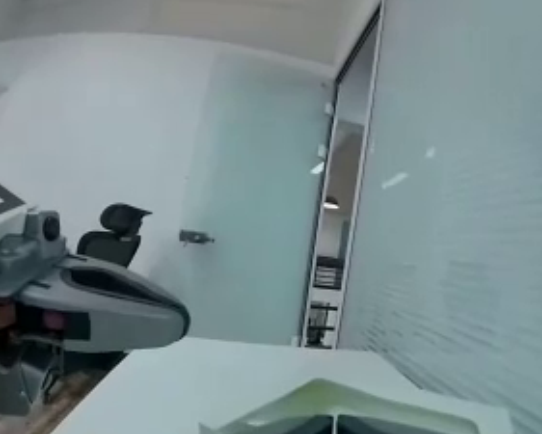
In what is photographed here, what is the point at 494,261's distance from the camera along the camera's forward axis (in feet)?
1.234

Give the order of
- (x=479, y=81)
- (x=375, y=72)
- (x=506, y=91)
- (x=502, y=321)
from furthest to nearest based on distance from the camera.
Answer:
(x=375, y=72) > (x=479, y=81) > (x=506, y=91) > (x=502, y=321)

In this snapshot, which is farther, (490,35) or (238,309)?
(238,309)

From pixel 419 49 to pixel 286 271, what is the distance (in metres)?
1.406

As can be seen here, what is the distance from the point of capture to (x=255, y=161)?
1.945 meters

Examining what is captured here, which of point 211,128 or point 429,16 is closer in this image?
point 429,16

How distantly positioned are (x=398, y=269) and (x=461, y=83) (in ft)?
1.595

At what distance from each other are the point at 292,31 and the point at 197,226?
1.629 m

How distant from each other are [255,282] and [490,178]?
5.098 ft

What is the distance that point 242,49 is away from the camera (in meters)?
2.147

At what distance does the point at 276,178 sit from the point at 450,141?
1.401 metres

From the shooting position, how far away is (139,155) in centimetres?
193.4

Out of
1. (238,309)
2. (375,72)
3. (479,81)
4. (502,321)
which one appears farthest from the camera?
(238,309)

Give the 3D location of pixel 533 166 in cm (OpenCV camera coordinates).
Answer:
(38.3, -9.4, 33.2)

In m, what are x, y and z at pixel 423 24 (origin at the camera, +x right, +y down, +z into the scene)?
(0.465, -0.667, 0.821)

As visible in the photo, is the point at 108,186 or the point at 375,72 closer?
the point at 375,72

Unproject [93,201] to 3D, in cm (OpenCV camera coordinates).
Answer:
(-117.1, -13.0, 187.4)

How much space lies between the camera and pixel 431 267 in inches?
21.95

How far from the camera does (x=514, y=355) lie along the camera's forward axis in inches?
11.22

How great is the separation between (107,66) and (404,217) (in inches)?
93.58

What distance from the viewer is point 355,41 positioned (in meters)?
1.680

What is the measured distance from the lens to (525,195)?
33.8cm

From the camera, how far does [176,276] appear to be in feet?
5.927
